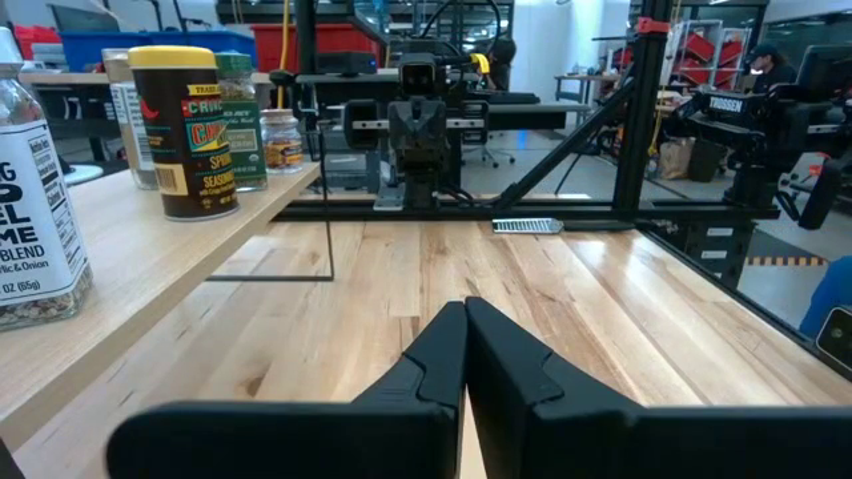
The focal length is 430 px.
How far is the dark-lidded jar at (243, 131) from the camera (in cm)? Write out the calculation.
Physical size: about 10.9 cm
Endpoints: (233, 54), (251, 189)
Size in pixels = sqrt((251 - 233)^2 + (189 - 54)^2) = 136 px
Distance from the camera = focal length * physical size / size in pixels = 430 * 10.9 / 136 = 34.5 cm
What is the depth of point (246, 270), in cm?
54.0
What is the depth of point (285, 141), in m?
0.453
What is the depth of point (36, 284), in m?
0.167
